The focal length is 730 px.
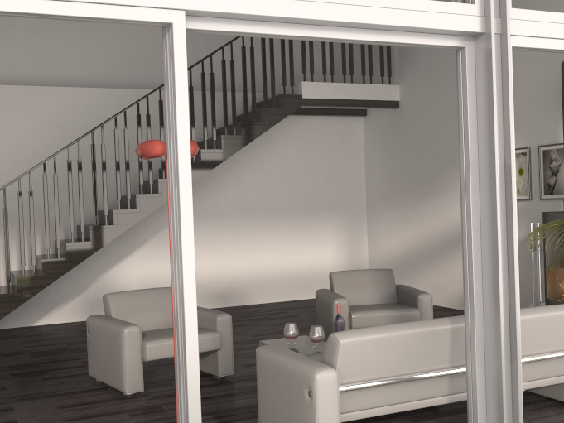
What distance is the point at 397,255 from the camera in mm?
10432

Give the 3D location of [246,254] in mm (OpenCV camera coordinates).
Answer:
(-502, 609, 10353)

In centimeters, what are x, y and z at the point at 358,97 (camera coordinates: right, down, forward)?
(103, -155, 996)

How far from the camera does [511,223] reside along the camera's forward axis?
12.1 ft

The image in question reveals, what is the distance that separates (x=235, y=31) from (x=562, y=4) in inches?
213

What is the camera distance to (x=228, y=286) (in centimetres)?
1024

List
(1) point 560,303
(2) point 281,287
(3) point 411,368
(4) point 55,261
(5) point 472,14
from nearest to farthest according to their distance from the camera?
(5) point 472,14 → (3) point 411,368 → (1) point 560,303 → (4) point 55,261 → (2) point 281,287

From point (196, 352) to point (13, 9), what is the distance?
1516mm

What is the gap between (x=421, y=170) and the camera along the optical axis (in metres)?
9.82

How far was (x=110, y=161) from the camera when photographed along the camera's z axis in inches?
377

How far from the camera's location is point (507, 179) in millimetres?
3689

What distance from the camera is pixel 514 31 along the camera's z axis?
3.72m

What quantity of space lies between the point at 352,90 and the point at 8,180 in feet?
15.0

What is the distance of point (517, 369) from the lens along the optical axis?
3672 mm

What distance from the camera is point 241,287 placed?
33.9ft

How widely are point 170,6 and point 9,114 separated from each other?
6.76 meters

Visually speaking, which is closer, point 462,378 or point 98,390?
point 462,378

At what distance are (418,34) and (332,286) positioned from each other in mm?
4020

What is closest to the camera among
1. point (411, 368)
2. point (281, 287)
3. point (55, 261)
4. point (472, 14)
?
point (472, 14)

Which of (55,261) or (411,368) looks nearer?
(411,368)

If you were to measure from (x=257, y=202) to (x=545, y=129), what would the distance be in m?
4.19

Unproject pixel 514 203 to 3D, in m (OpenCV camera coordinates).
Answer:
(1.16, -0.04, 3.66)

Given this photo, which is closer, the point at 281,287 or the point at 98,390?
the point at 98,390
